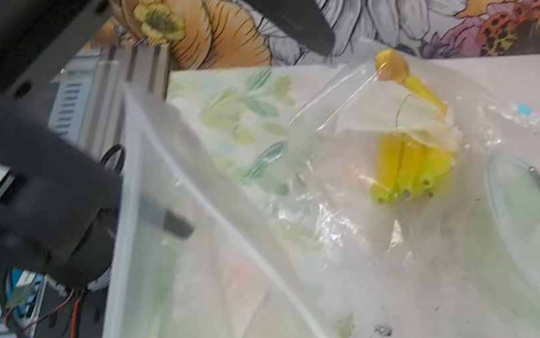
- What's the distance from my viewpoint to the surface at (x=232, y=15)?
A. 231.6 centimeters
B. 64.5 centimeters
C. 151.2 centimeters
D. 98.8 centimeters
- B
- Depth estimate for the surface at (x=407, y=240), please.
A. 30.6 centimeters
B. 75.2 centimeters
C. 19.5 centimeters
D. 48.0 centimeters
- D
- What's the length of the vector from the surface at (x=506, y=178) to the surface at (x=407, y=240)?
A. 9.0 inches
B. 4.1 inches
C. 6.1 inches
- C
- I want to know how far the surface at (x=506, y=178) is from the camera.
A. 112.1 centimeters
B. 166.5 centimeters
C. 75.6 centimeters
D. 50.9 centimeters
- D
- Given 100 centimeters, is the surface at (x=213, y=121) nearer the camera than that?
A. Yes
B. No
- A
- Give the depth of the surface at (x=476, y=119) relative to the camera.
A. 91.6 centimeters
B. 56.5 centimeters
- B
